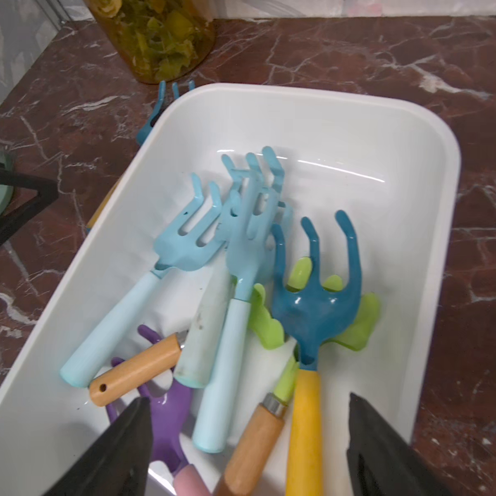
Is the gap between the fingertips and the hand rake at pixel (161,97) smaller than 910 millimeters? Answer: Yes.
